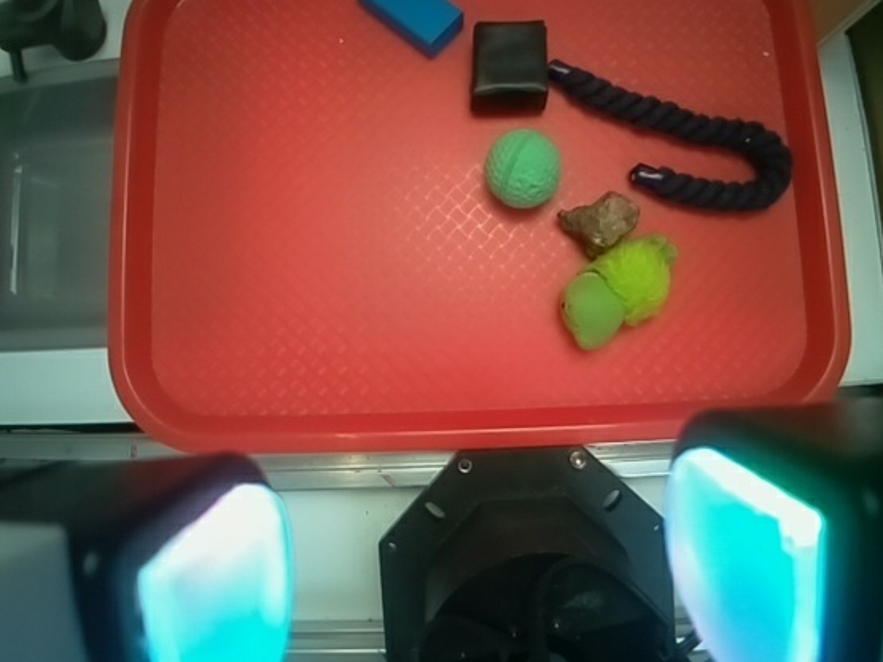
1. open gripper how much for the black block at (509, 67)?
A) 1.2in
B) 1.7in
B
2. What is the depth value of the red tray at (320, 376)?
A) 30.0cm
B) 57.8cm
A
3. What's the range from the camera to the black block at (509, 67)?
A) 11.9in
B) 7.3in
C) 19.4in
A
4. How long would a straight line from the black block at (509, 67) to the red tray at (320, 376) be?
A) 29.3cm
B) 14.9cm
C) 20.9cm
C
